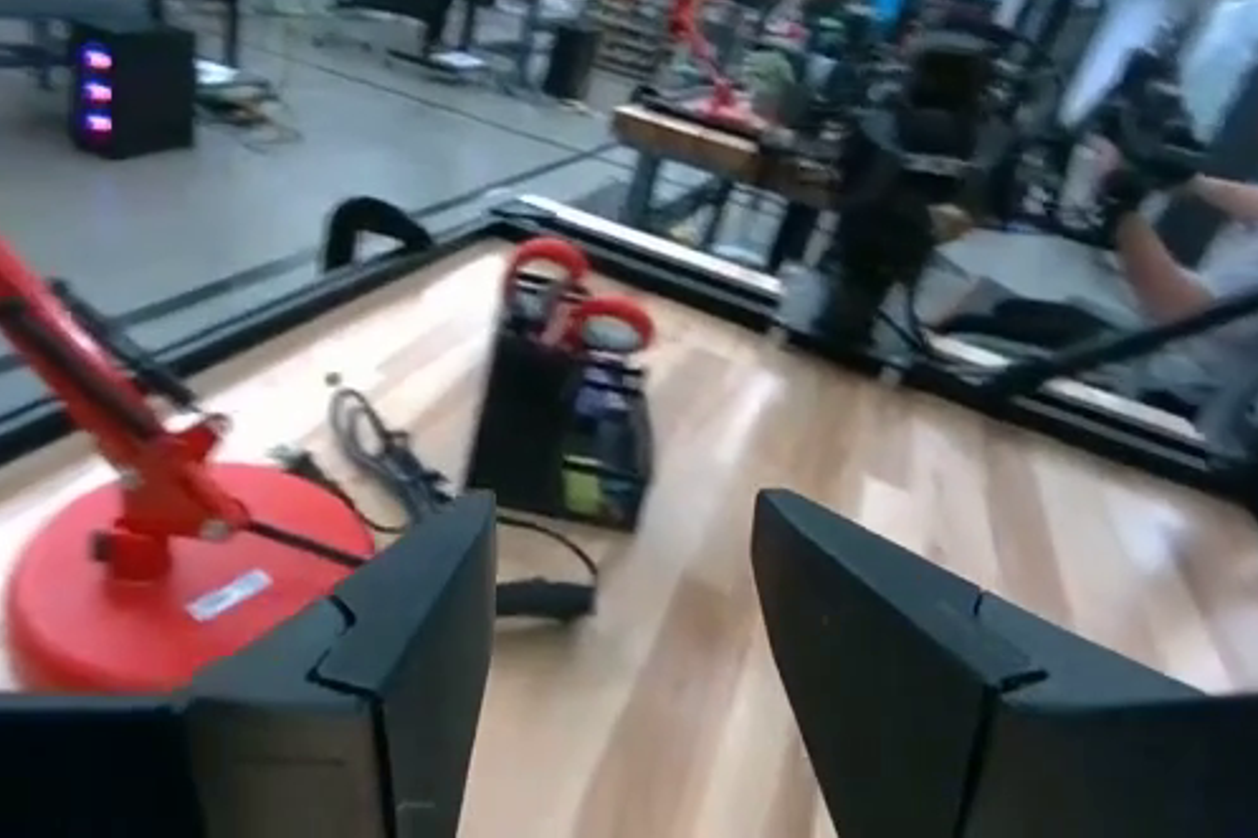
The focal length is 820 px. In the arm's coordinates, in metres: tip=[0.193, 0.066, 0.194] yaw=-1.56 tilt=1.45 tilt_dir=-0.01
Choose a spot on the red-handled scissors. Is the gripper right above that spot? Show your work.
Red-handled scissors: at (588, 320)
Spot straight below the gripper: below the picture
Error right in the picture ~ 0.019 m
Error up in the picture ~ 0.284 m
Picture right, in the arm's axes = (cos(yaw), sin(yaw)) = (cos(-1.56), sin(-1.56)) = (0.011, -1.000)
Picture up, in the arm's axes = (-sin(yaw), cos(yaw)) = (1.000, 0.011)
Move = error right * picture right + error up * picture up = 0.019 * (0.011, -1.000) + 0.284 * (1.000, 0.011) = (0.284, -0.016) m
Goal = tip + move = (0.193, 0.066) + (0.284, -0.016) = (0.477, 0.050) m
Length of the move = sqrt(0.284**2 + (-0.016)**2) = 0.284 m
Lined up (within 0.02 m)? 0.284 >= 0.02, so no
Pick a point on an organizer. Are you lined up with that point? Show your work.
Organizer: at (560, 456)
Spot straight below the gripper: below the picture
Error right in the picture ~ 0.024 m
Error up in the picture ~ 0.290 m
Picture right, in the arm's axes = (cos(yaw), sin(yaw)) = (cos(-1.56), sin(-1.56)) = (0.011, -1.000)
Picture up, in the arm's axes = (-sin(yaw), cos(yaw)) = (1.000, 0.011)
Move = error right * picture right + error up * picture up = 0.024 * (0.011, -1.000) + 0.290 * (1.000, 0.011) = (0.290, -0.021) m
Goal = tip + move = (0.193, 0.066) + (0.290, -0.021) = (0.483, 0.045) m
Length of the move = sqrt(0.290**2 + (-0.021)**2) = 0.291 m
Lined up (within 0.02 m)? 0.291 >= 0.02, so no
